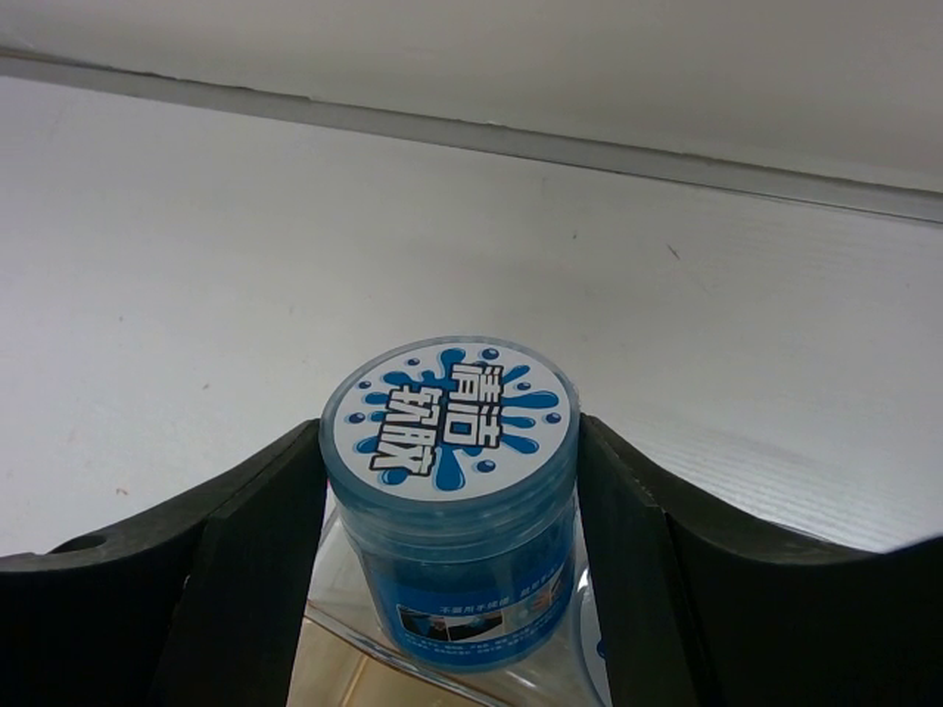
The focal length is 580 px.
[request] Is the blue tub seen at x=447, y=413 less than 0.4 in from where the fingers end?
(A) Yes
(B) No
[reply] B
